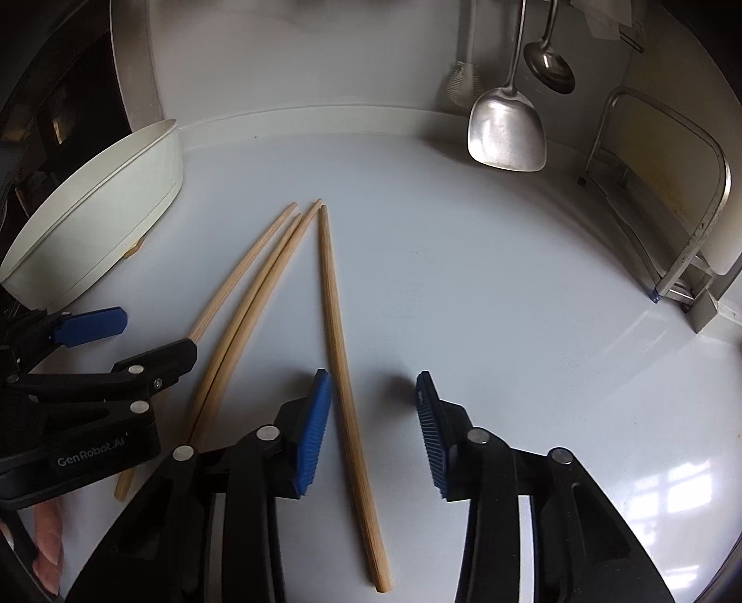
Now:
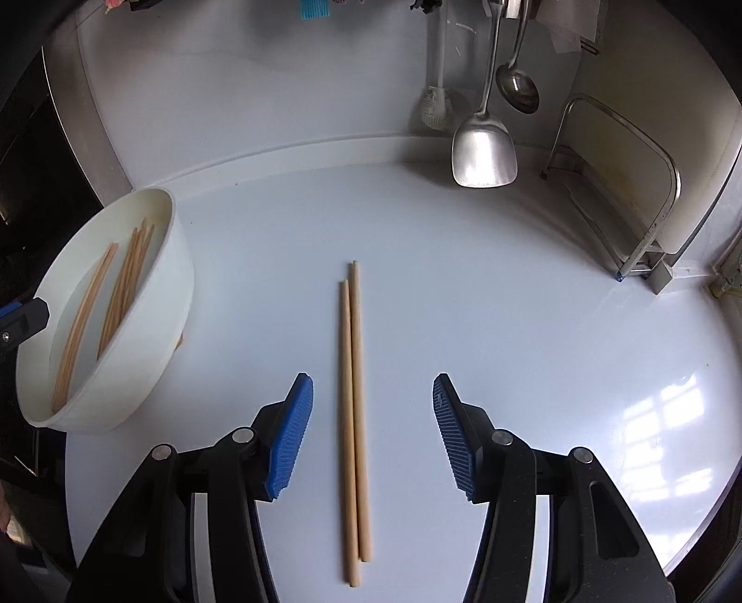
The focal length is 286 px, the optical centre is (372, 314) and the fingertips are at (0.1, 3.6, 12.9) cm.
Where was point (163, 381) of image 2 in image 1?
[106, 279]
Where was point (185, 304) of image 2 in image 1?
[153, 212]
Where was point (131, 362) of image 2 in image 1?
[78, 242]
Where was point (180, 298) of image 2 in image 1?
[150, 204]
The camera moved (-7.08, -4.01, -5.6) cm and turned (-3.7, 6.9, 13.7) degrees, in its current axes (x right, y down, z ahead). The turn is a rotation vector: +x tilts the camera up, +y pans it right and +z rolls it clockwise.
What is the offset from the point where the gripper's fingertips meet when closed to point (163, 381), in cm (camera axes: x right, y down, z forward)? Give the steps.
Same point in image 1: (106, 279)
Lens distortion: too large to triangulate
Estimated depth ~ 19.5 cm
Right of the camera ~ -18.2 cm
Down from the camera ~ 5.8 cm
From the fingertips = (right, down, depth) - fingertips = (-18.2, 5.8, 19.5) - (0.1, 3.6, 12.9) = (-18.3, 2.2, 6.6) cm
If I closed now, would that point be between the fingertips? no
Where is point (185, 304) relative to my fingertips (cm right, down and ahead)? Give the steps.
Same point in image 1: (153, 212)
Lens distortion: too large to triangulate
Estimated depth ~ 21.2 cm
Right of the camera ~ -16.4 cm
Down from the camera ~ -0.9 cm
From the fingertips = (right, down, depth) - fingertips = (-16.4, -0.9, 21.2) - (0.1, 3.6, 12.9) = (-16.5, -4.5, 8.3) cm
If I closed now, would that point be between the fingertips? no
